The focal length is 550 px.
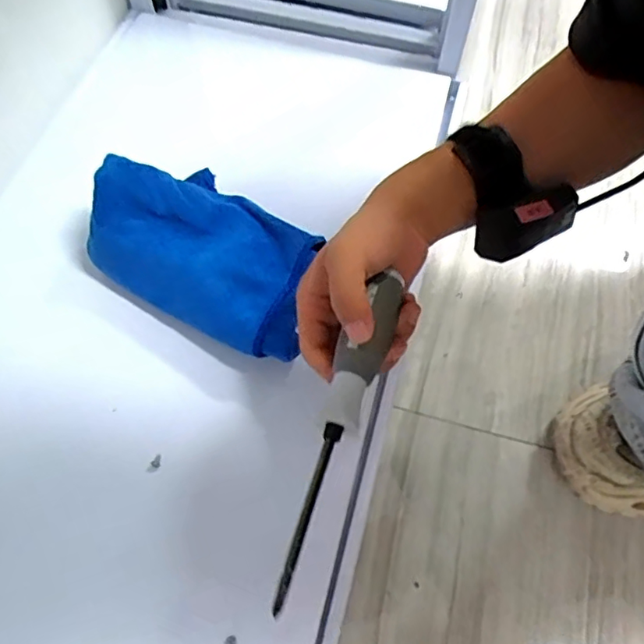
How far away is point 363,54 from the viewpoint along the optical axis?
660 mm

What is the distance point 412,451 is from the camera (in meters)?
0.559

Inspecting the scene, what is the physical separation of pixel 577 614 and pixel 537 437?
0.529 ft

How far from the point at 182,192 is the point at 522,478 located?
1.376 feet

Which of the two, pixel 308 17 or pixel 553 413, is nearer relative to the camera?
pixel 553 413

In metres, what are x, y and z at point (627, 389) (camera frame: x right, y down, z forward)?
(0.178, 0.039, 0.322)

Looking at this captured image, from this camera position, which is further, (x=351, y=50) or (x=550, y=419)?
(x=351, y=50)

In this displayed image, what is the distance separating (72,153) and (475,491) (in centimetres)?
55.1

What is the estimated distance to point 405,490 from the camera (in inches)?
21.41

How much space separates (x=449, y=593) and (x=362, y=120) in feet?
1.807

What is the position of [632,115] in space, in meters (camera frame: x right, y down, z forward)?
(0.215, -0.143, 0.383)

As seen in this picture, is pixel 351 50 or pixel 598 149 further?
pixel 351 50

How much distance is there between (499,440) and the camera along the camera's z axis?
22.24 inches

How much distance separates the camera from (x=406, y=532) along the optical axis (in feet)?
1.725

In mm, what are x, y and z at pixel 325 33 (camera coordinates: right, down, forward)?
(4, -354, 679)

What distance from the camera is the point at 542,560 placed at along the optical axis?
51.5cm

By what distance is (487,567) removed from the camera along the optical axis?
511 millimetres

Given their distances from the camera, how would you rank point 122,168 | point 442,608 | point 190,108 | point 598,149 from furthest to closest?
point 190,108
point 442,608
point 122,168
point 598,149

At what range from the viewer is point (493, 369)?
1.971ft

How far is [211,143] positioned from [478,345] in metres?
0.397

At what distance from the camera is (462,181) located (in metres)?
0.366

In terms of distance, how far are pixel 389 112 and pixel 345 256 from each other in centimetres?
45.5

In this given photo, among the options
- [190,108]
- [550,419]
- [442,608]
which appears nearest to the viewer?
[442,608]
